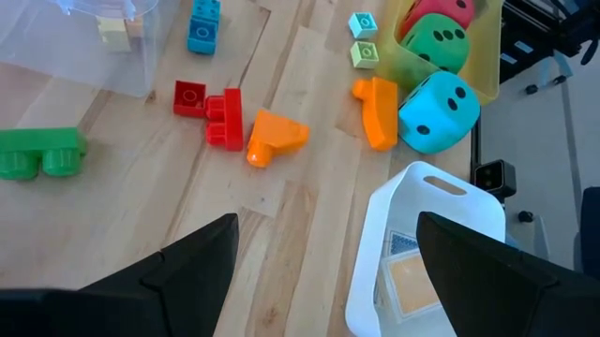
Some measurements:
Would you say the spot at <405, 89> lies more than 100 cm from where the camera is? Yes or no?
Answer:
No
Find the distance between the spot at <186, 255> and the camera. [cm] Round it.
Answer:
7 cm
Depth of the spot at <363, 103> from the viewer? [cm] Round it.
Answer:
43 cm
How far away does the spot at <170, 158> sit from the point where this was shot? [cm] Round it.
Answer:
32 cm
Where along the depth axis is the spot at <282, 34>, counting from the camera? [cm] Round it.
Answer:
42 cm
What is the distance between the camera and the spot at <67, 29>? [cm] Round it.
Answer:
33 cm
